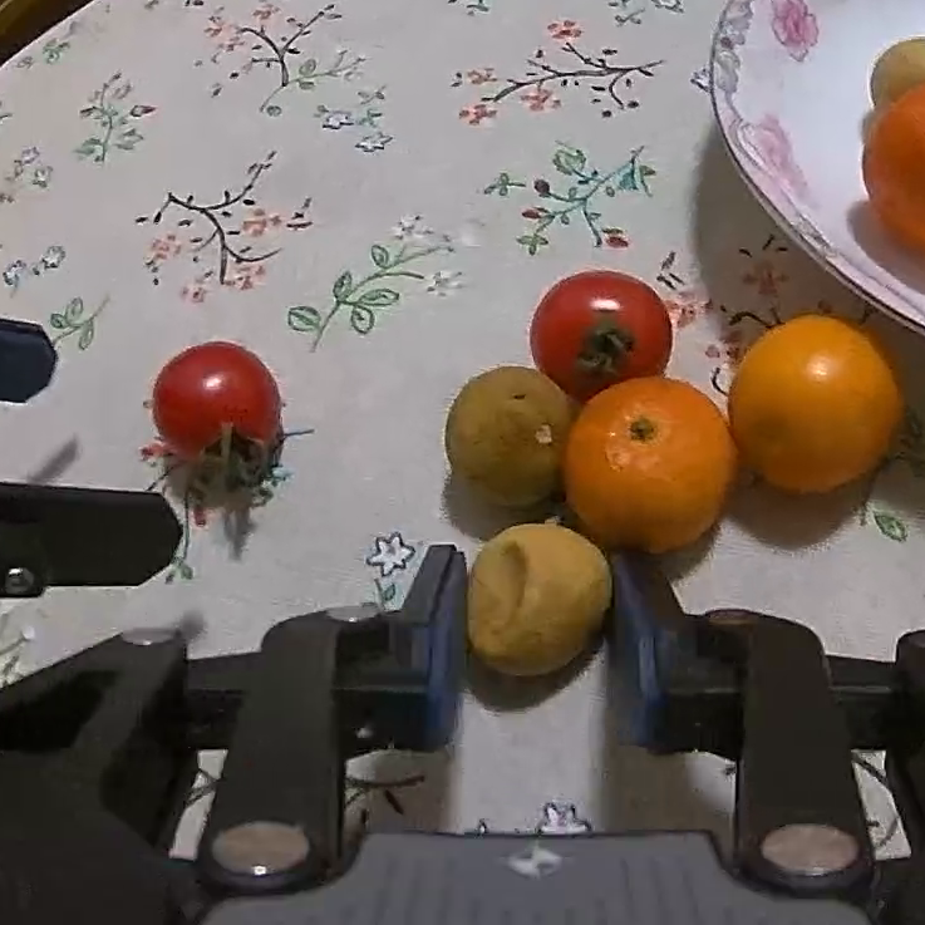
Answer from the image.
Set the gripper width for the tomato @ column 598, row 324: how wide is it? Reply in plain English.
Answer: Around 0.027 meters, I'd say.
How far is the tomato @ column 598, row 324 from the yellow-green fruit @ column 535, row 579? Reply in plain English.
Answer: I'd say 0.052 meters.
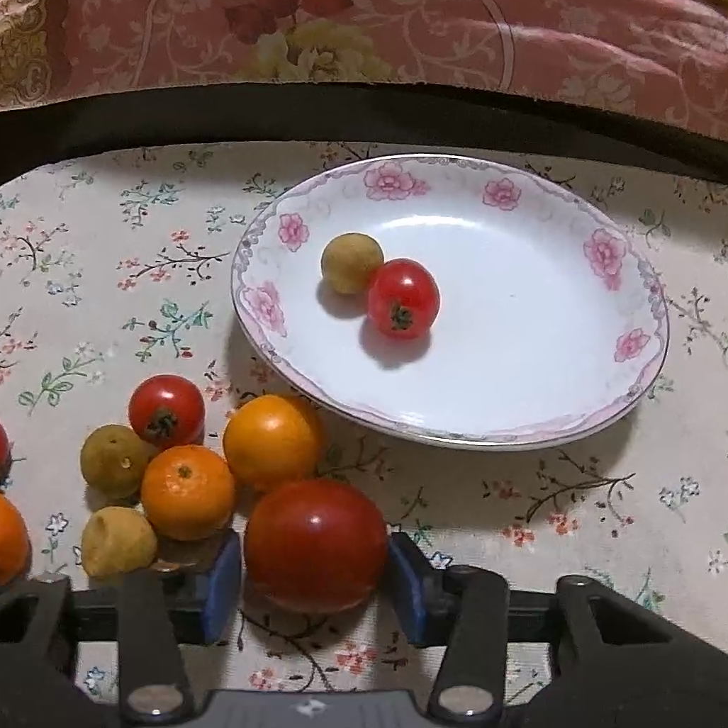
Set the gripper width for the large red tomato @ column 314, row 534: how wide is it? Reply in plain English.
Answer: Around 0.038 meters, I'd say.
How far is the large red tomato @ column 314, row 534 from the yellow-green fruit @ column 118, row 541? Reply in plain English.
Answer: I'd say 0.065 meters.
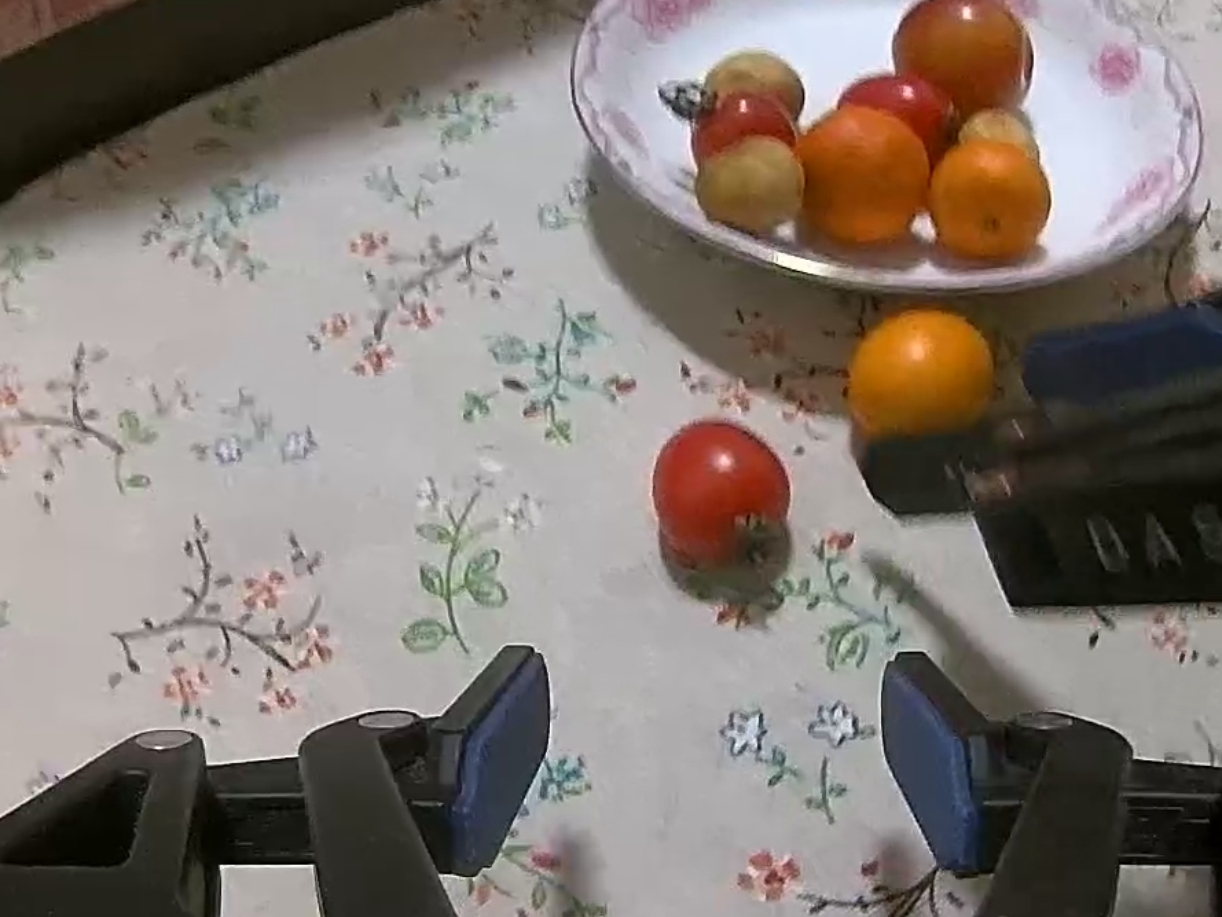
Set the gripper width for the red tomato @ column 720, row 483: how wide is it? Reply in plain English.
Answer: Around 0.028 meters, I'd say.
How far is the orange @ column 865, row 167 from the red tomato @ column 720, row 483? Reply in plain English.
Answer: I'd say 0.092 meters.
